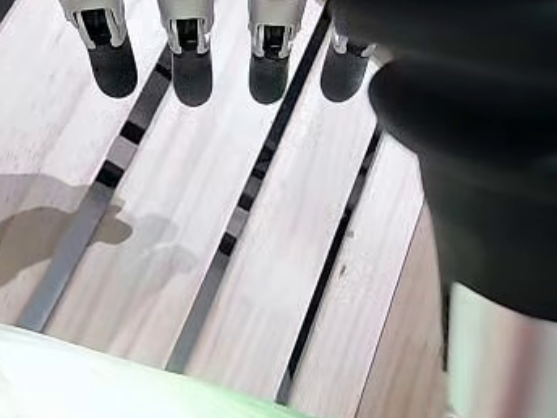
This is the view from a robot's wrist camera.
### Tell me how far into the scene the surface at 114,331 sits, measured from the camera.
0.215m

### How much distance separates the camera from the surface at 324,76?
0.170m

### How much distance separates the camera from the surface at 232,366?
0.251m

